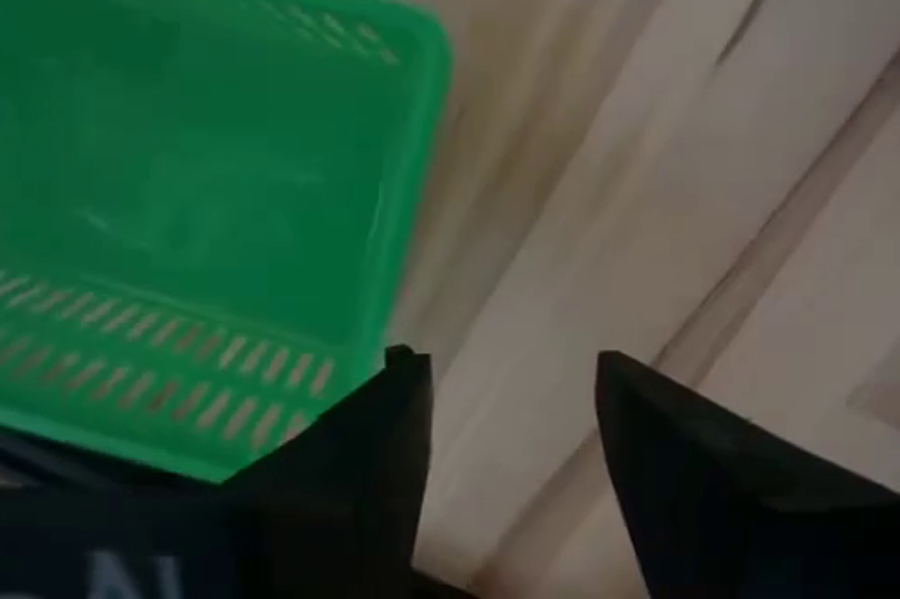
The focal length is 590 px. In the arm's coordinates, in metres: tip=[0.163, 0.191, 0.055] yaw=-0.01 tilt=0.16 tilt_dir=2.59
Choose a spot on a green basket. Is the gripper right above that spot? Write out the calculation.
Green basket: pixel (166, 105)
Going straight down, the gripper lands at: (538, 285)
Error right in the picture ~ -0.100 m
Error up in the picture ~ 0.051 m
Picture right, in the arm's axes = (cos(yaw), sin(yaw)) = (cos(-0.01), sin(-0.01)) = (1.000, -0.010)
Picture up, in the arm's axes = (-sin(yaw), cos(yaw)) = (0.010, 1.000)
Move = error right * picture right + error up * picture up = -0.100 * (1.000, -0.010) + 0.051 * (0.010, 1.000) = (-0.099, 0.052) m
Target = tip + move = (0.163, 0.191) + (-0.099, 0.052) = (0.064, 0.243) m
Distance to move = sqrt((-0.099)**2 + 0.052**2) = 0.112 m
Lined up (within 0.02 m)? 0.112 >= 0.02, so no
